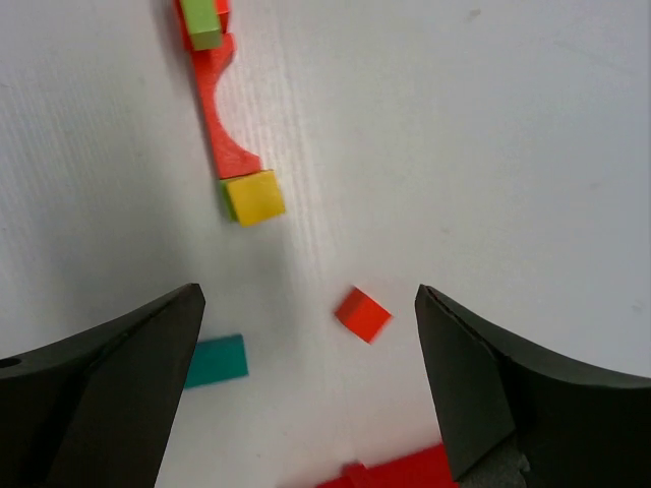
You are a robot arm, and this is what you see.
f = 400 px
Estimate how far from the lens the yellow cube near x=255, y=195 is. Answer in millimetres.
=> 204
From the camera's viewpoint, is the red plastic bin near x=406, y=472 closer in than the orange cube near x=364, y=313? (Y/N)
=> N
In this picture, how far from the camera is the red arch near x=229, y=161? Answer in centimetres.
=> 22.2
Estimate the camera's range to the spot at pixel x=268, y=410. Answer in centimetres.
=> 28.1
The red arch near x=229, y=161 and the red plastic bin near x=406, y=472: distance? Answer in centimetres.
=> 26.2
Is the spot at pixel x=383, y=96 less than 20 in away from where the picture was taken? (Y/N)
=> Y
